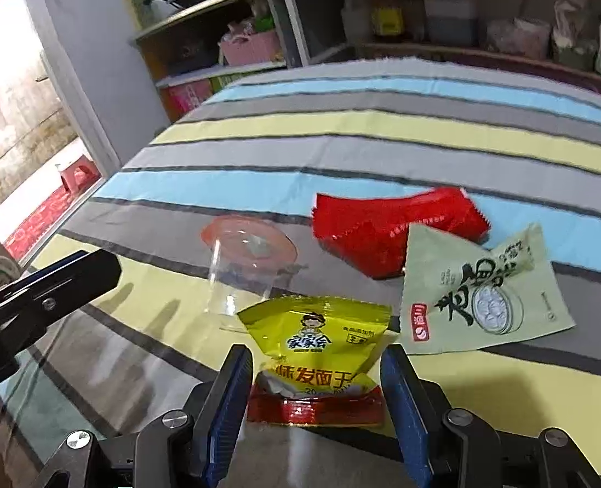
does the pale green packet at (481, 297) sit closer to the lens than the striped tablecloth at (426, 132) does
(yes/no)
yes
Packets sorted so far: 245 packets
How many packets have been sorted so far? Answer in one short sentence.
So far, 245 packets have been sorted.
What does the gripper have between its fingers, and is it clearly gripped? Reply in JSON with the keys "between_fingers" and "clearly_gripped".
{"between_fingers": "yellow and red packet", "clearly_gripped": false}
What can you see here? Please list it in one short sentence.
I can see a yellow and red packet, a red packet, a pale green packet and a clear cup-like item on a striped cloth, with black gripper parts in front and shelves behind.
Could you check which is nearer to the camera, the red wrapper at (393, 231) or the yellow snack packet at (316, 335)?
yellow snack packet
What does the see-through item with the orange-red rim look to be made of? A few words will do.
Clear, thin plastic
